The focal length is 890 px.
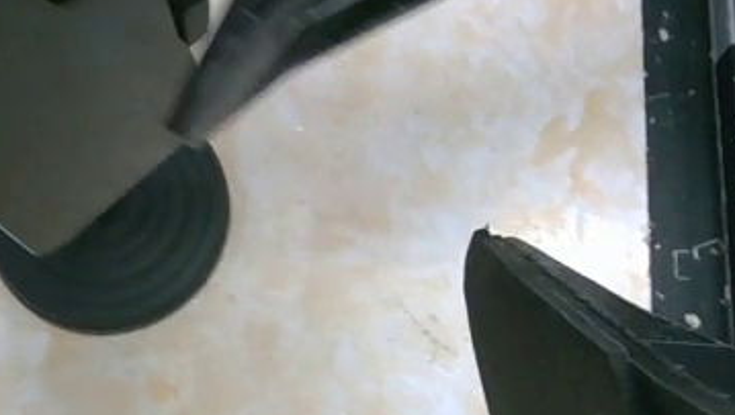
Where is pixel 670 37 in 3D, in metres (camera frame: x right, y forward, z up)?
(0.149, 0.469, 0.086)

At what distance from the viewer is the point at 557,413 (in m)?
0.120

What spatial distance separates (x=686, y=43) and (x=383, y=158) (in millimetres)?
169

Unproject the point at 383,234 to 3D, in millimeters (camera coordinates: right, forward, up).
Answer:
(5, 413, -12)

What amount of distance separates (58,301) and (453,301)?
0.175 metres

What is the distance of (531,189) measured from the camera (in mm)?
427

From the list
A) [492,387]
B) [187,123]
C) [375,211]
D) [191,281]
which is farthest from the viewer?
[375,211]

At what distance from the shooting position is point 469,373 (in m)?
0.399

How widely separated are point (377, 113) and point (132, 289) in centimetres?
14.4

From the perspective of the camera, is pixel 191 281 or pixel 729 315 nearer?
pixel 191 281

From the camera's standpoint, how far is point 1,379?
374 millimetres

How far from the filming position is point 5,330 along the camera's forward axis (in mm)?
381

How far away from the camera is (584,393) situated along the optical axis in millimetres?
113

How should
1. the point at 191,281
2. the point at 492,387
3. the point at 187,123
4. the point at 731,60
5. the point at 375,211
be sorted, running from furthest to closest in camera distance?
the point at 731,60, the point at 375,211, the point at 191,281, the point at 187,123, the point at 492,387

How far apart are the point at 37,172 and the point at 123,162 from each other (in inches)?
1.58

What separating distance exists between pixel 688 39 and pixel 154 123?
1.036ft

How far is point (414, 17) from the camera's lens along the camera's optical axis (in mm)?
448

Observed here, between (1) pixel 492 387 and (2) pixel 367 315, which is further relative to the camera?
(2) pixel 367 315

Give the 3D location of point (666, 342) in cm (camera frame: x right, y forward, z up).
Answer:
(3.3, 10.8, -1.5)

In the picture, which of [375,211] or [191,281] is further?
[375,211]

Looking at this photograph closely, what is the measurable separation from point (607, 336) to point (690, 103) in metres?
0.380

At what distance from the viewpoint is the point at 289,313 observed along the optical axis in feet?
1.304

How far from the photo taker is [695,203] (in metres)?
0.444
